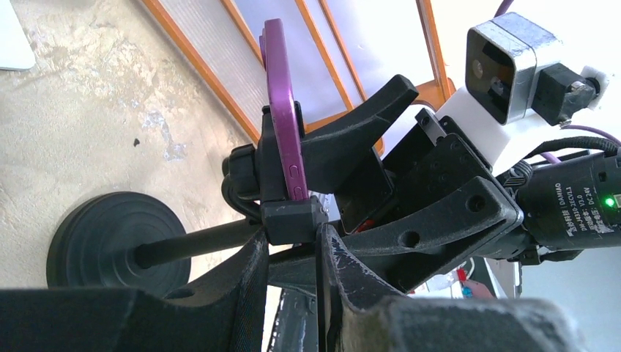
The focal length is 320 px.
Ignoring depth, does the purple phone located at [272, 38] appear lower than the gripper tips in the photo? No.
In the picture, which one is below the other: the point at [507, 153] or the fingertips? In the picture, the fingertips are below the point at [507, 153].
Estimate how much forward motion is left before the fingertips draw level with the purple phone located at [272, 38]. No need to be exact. Roughly 24mm ahead of the tips.
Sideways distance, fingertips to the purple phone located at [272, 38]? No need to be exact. Roughly 6mm to the left.
